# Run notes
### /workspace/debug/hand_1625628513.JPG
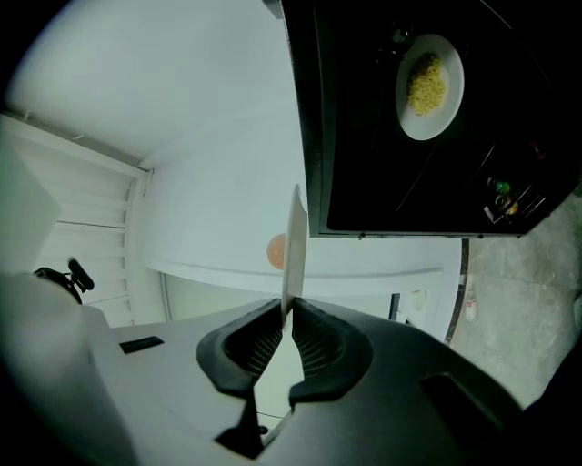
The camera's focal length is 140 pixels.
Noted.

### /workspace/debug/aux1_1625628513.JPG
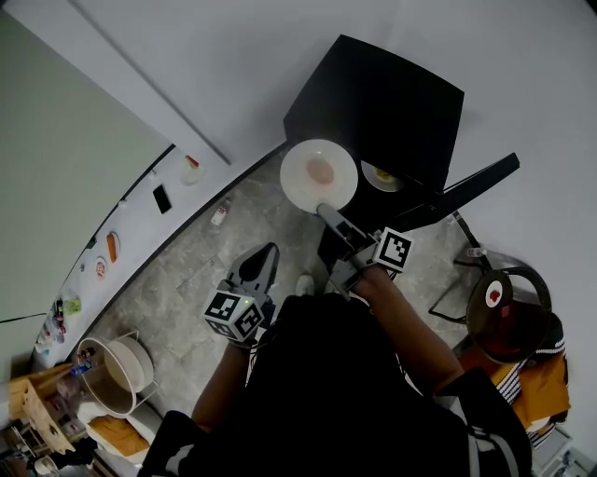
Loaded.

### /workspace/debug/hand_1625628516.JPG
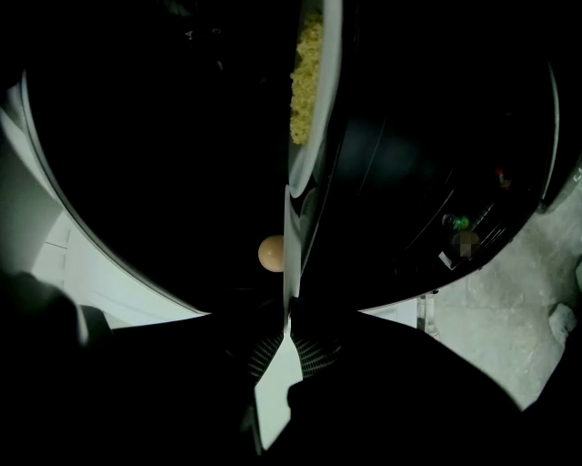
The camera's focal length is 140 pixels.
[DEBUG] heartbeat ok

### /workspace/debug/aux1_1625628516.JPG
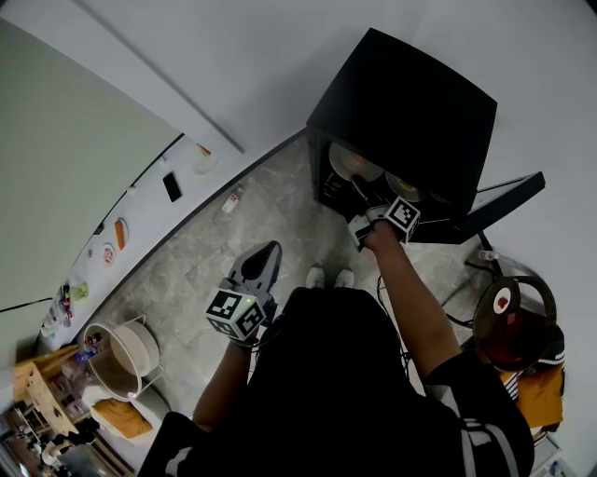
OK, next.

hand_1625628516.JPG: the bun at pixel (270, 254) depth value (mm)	140
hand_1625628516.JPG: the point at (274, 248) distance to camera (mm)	140
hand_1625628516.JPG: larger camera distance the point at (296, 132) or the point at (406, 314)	point at (406, 314)
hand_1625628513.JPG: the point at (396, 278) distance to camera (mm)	581
